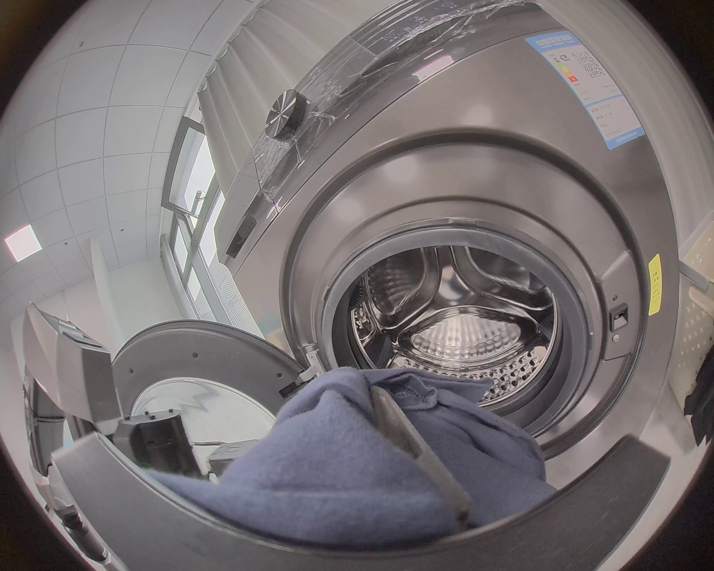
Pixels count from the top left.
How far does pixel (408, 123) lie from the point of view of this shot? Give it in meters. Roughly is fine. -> About 0.12 meters.
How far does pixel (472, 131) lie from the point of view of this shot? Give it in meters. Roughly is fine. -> About 0.10 meters.
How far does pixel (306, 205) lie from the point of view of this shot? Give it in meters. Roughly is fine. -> About 0.19 meters.
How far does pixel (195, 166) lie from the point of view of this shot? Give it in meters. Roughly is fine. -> About 1.52 meters.
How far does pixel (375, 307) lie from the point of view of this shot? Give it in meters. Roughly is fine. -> About 0.58 meters.
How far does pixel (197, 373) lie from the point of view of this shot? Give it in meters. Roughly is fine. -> About 0.21 meters.
